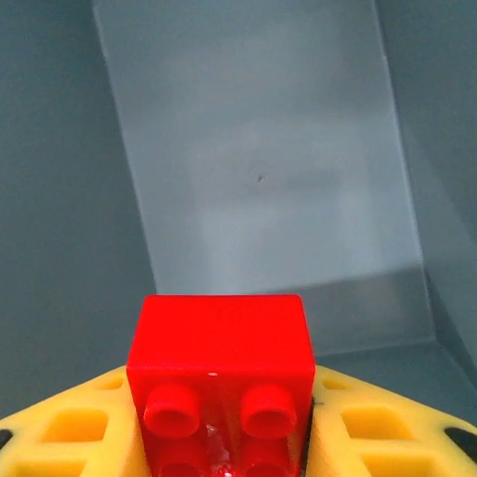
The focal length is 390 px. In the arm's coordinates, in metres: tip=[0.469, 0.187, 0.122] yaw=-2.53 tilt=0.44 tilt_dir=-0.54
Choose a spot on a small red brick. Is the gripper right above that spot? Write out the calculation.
Small red brick: pixel (221, 363)
Where the gripper would land: (225, 387)
Offset right in the picture ≈ 0.004 m
Offset up in the picture ≈ 0.017 m
Picture right, in the arm's axes = (cos(yaw), sin(yaw)) = (cos(-2.53), sin(-2.53)) = (-0.819, -0.574)
Picture up, in the arm's axes = (-sin(yaw), cos(yaw)) = (0.574, -0.819)
Move = offset right × picture right + offset up × picture up = 0.004 × (-0.819, -0.574) + 0.017 × (0.574, -0.819) = (0.006, -0.016) m
Goal = tip + move = (0.469, 0.187) + (0.006, -0.016) = (0.475, 0.171) m
Length of the move = √(0.006² + (-0.016)²) = 0.017 m
Lined up (within 0.02 m)? 0.017 < 0.02, so yes
